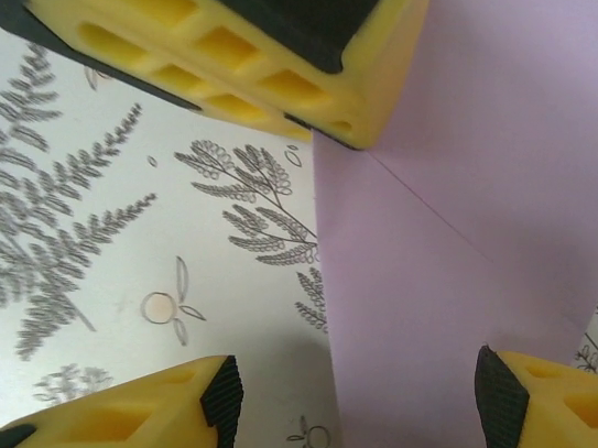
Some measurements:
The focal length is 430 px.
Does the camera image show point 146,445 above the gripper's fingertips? no
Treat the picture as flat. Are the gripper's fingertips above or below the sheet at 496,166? below
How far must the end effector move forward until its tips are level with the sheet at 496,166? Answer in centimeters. 5.6 cm
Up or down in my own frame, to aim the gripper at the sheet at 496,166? up
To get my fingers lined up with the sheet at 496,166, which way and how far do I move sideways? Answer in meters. right by 0.043 m
